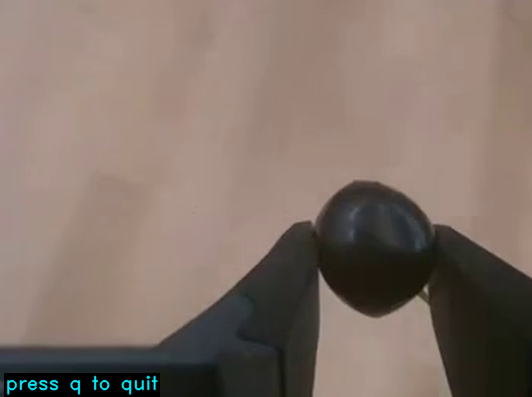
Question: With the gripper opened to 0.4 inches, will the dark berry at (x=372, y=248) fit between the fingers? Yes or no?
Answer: no

